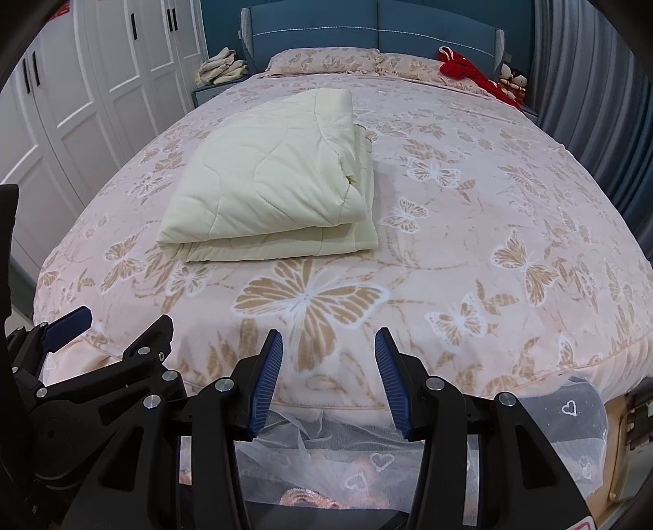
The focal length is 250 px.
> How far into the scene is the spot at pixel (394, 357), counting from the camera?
It's about 9.5 cm away.
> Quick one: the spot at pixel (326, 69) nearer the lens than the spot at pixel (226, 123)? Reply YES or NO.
NO
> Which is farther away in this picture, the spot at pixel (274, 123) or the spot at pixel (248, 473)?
The spot at pixel (274, 123) is the more distant one.
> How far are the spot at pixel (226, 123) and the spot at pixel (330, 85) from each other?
Around 86.8 cm, point to point.
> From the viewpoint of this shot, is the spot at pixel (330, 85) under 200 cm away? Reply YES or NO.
YES
